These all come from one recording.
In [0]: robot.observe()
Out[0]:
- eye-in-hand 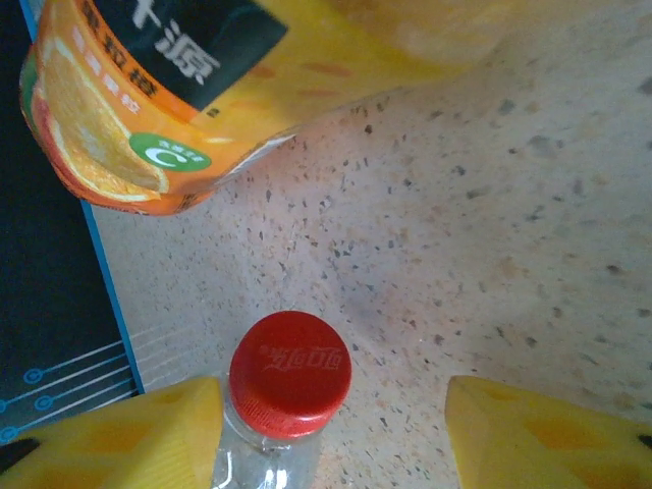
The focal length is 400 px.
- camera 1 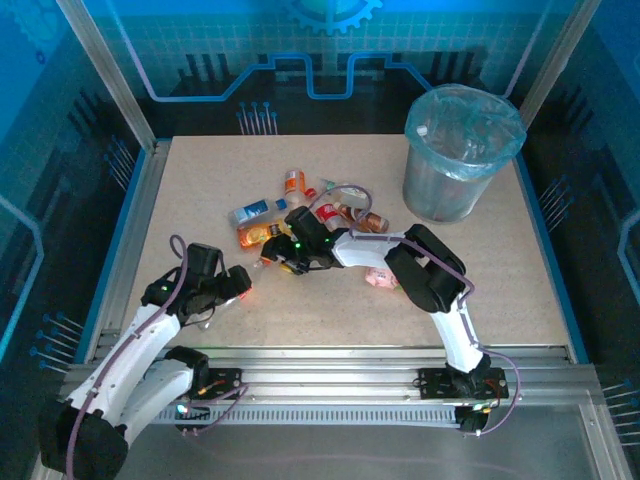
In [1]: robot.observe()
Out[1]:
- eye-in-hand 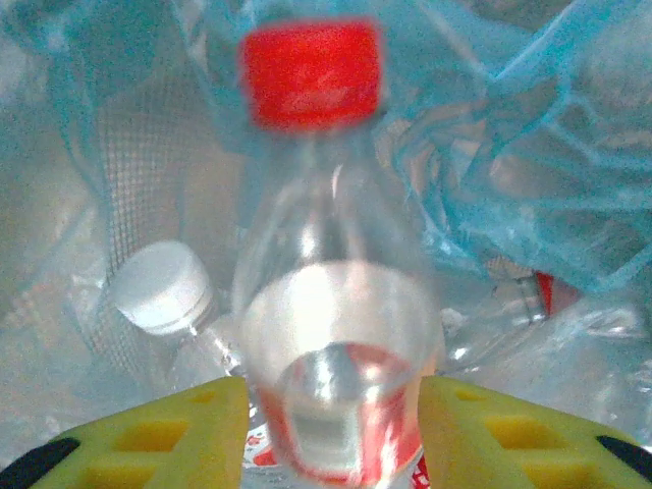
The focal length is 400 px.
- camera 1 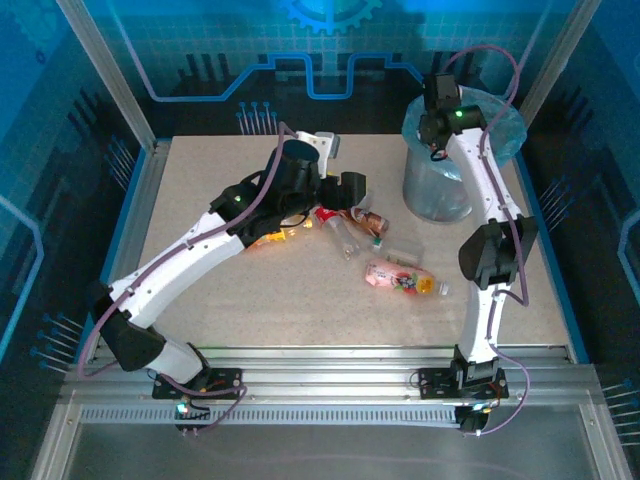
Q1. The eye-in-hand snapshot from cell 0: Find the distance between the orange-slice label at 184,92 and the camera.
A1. 61 millimeters

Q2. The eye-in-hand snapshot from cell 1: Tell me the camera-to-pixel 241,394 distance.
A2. 86 millimeters

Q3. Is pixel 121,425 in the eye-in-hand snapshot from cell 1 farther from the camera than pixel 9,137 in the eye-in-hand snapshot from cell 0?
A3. No

